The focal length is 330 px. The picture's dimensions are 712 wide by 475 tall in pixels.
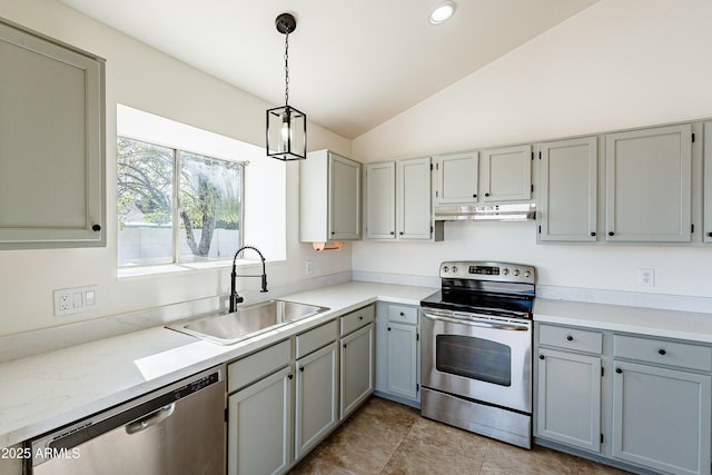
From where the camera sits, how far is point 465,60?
2738 millimetres

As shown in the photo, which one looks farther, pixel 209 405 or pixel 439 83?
pixel 439 83

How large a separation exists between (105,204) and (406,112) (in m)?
2.74

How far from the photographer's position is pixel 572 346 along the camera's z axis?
209cm

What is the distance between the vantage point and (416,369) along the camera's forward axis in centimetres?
264

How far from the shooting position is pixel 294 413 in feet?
6.30

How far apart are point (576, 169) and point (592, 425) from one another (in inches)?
66.0

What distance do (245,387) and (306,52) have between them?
2.05 meters

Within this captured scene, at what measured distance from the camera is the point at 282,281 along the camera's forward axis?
274 cm

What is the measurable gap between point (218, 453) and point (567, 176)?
8.86 feet

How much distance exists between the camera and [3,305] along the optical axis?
136 cm

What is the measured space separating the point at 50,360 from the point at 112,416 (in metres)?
0.50

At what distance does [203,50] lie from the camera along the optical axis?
1.93 m

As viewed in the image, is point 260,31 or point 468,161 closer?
point 260,31

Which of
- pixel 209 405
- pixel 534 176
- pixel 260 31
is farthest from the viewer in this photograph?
pixel 534 176

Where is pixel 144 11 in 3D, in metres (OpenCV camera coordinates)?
(-1.05, -1.11, 1.61)

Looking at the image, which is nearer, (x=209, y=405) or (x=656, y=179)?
(x=209, y=405)

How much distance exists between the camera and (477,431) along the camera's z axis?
7.76ft

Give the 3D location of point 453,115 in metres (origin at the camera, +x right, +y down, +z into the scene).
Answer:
(0.92, -1.15, 3.07)

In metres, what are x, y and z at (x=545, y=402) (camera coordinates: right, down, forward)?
(1.27, 1.10, 2.18)

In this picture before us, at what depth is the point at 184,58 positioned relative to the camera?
1962mm

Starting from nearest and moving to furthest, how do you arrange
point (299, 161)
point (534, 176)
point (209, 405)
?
1. point (209, 405)
2. point (534, 176)
3. point (299, 161)

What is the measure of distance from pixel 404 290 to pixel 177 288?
72.6 inches
